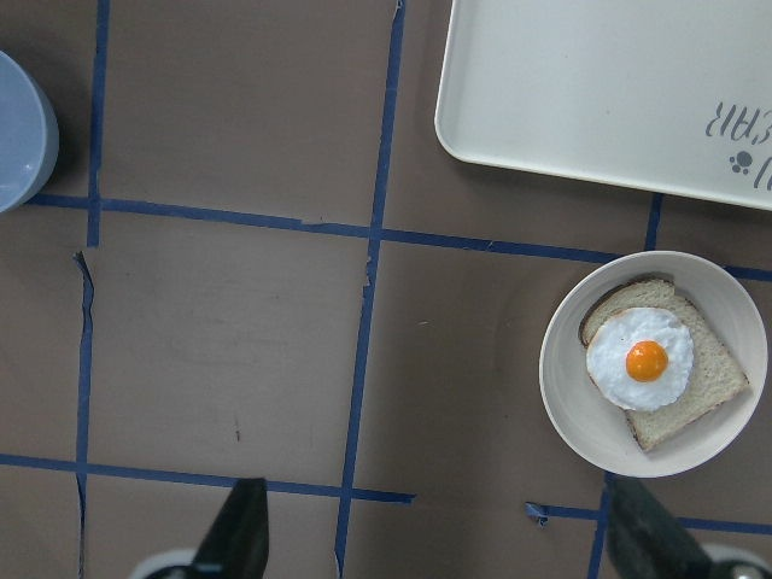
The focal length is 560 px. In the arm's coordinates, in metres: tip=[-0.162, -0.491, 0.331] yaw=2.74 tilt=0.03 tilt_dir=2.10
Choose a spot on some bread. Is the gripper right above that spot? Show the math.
Bread: pixel (717, 380)
Spot straight below the gripper: (395, 310)
Offset right in the image ≈ 0.278 m
Offset up in the image ≈ -0.063 m
Image right, in the arm's axes = (cos(yaw), sin(yaw)) = (cos(2.74), sin(2.74)) = (-0.920, 0.391)
Image up, in the arm's axes = (-sin(yaw), cos(yaw)) = (-0.391, -0.920)
Move = offset right · image right + offset up · image up = 0.278 · (-0.920, 0.391) + (-0.063) · (-0.391, -0.920) = (-0.231, 0.167) m
Target = tip + move = (-0.162, -0.491) + (-0.231, 0.167) = (-0.393, -0.324) m
Distance to move = √((-0.231)² + 0.167²) = 0.285 m
Lined up (within 0.02 m)? 0.285 ≥ 0.02, so no
